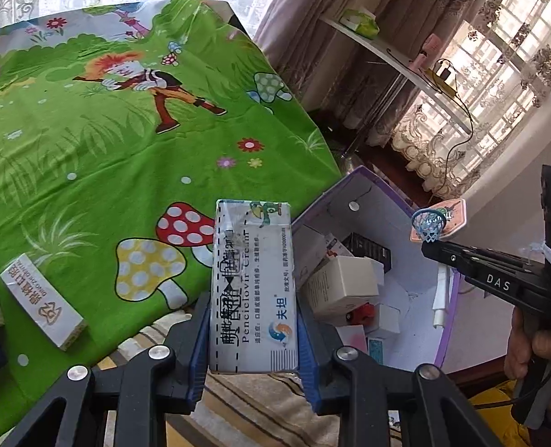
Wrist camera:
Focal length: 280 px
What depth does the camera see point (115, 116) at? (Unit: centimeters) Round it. 29 cm
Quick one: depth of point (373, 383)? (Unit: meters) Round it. 0.06 m
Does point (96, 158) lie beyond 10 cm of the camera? yes
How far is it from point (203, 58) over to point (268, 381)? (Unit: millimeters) 469 mm
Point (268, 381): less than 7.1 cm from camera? no
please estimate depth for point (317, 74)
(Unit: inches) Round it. 50 in
